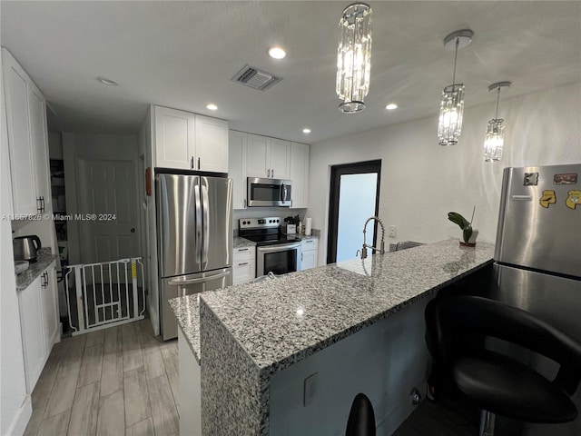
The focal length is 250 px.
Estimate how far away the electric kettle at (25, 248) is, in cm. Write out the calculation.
Opposite edges: (13, 247), (41, 247)
Actual size ≈ 24.7 cm
Size in the image = 41 - 13 = 28 px
Depth = focal length × actual size / size in the image = 250 × 24.7 / 28 = 220.5 cm
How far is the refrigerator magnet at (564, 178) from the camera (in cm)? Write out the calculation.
Opposite edges: (553, 179), (577, 178)
Actual size ≈ 13.1 cm
Size in the image = √((577 - 553)² + (179 - 178)²) = 24 px
Depth = focal length × actual size / size in the image = 250 × 13.1 / 24 = 136.5 cm
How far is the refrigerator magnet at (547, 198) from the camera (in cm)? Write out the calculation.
Opposite edges: (547, 189), (547, 208)
Actual size ≈ 10.6 cm
Size in the image = 208 - 189 = 19 px
Depth = focal length × actual size / size in the image = 250 × 10.6 / 19 = 139.5 cm
